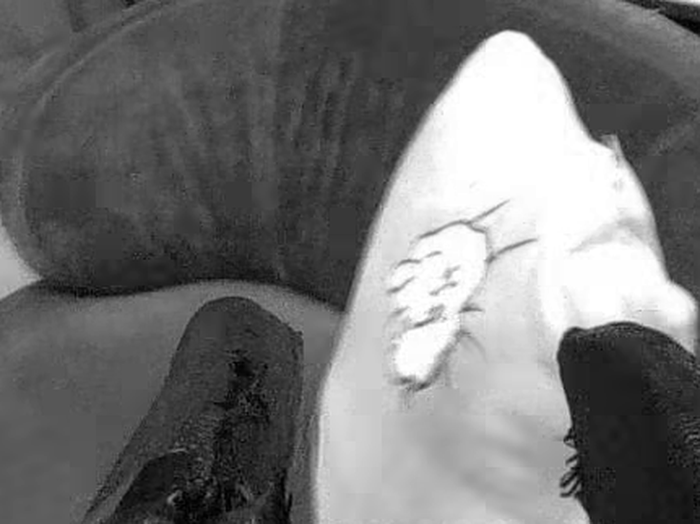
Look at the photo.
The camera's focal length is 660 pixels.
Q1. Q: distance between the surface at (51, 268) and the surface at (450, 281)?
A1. 0.60 metres

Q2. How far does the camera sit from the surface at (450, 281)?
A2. 0.29 metres

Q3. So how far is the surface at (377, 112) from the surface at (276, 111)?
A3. 0.12 metres

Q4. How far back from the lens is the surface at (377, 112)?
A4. 0.68 metres

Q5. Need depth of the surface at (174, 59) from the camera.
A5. 0.73 metres

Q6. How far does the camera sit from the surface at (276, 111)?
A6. 0.73 metres

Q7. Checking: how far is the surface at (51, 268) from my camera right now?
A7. 0.76 metres

